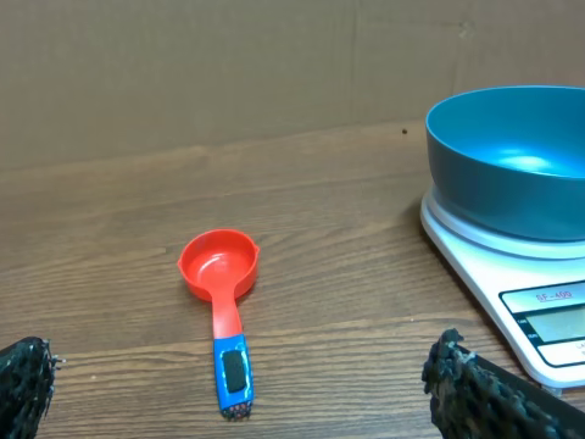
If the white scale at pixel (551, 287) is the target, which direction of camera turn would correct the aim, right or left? right
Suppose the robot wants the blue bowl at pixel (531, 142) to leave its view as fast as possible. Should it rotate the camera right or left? left
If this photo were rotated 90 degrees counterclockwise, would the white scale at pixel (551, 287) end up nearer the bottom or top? top
